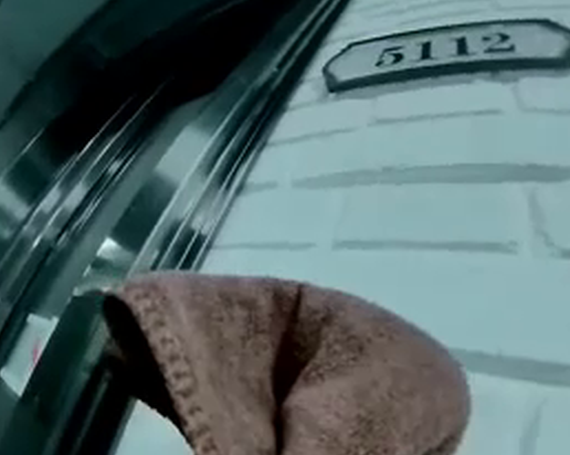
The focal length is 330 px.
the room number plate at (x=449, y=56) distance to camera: 307 millimeters.
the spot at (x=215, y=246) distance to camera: 277 millimeters.
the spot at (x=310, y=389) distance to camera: 73 millimeters.
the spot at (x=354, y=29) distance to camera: 477 millimeters.
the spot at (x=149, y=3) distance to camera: 1906 millimeters.
